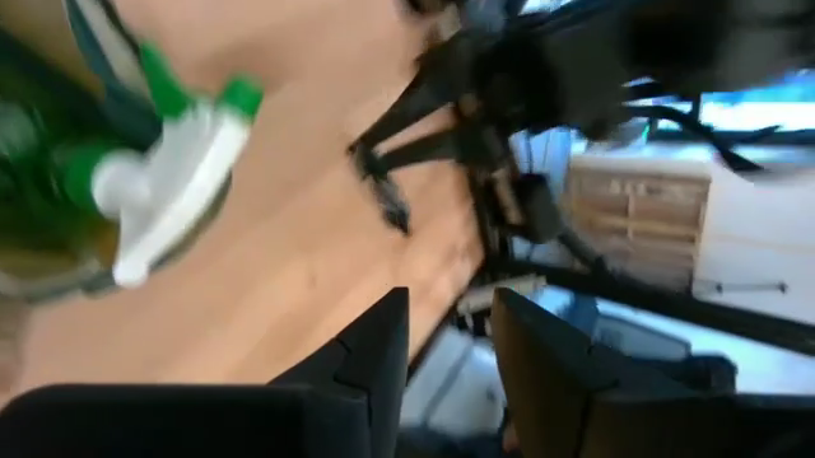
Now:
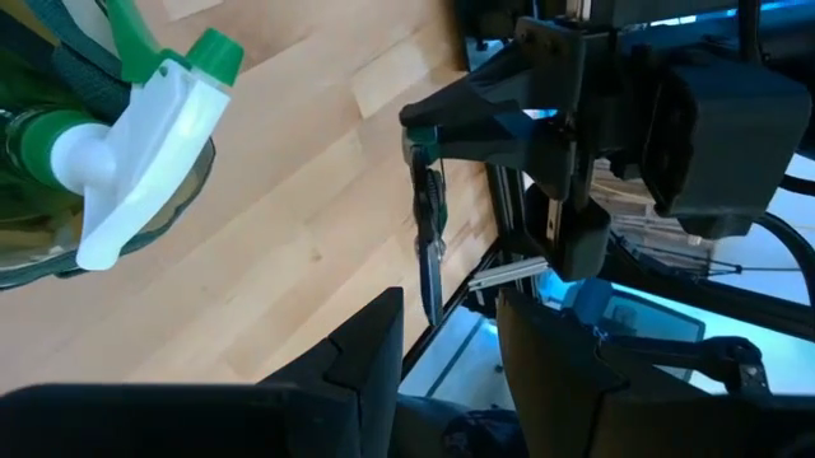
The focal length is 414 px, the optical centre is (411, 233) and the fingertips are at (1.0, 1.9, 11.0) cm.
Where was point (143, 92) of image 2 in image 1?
[175, 128]
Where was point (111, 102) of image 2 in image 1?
[144, 136]
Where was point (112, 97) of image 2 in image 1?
[146, 132]
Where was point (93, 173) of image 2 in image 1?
[129, 198]
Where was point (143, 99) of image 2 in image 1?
[175, 137]
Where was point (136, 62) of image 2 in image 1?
[168, 102]
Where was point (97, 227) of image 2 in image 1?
[133, 244]
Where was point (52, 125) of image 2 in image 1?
[93, 158]
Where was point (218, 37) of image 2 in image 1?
[243, 83]
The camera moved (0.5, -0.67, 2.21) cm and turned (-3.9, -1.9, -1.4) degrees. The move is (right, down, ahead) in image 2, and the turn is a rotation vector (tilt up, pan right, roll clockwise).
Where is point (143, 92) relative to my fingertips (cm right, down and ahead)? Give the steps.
In image 1: (175, 128)
Lens distortion: small
Corrected for the turn = (175, 128) rotated by (3.9, 1.9, 1.4) degrees = (191, 94)
Parallax in x = 191 − 143 = 48 px
Pixels from centre = 191 − 411 = -220 px
Depth = (focal length × move right − pixels from centre × move ahead) / parallax = (414 × 0.5 − (-220) × 2.21) / 48 = (207 − (-486.2)) / 48 = 693.2 / 48 = 14.4 cm
Right of the camera ≈ -9.5 cm
Down from the camera ≈ -5.0 cm
Offset = (right, down, depth) − fingertips = (-9.5, -5.0, 14.4) − (1.0, 1.9, 11.0) = (-10.5, -6.9, 3.4) cm
Would closing now pinch that exact spot? no
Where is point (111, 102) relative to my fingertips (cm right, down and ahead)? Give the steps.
In image 1: (144, 136)
Lens distortion: small
Corrected for the turn = (144, 136) rotated by (3.9, 1.9, 1.4) degrees = (161, 102)
Parallax in x = 161 − 111 = 50 px
Pixels from centre = 161 − 411 = -250 px
Depth = (focal length × move right − pixels from centre × move ahead) / parallax = (414 × 0.5 − (-250) × 2.21) / 50 = (207 − (-552.5)) / 50 = 759.5 / 50 = 15.2 cm
Right of the camera ≈ -11.2 cm
Down from the camera ≈ -4.9 cm
Offset = (right, down, depth) − fingertips = (-11.2, -4.9, 15.2) − (1.0, 1.9, 11.0) = (-12.2, -6.8, 4.2) cm
Would closing now pinch that exact spot? no
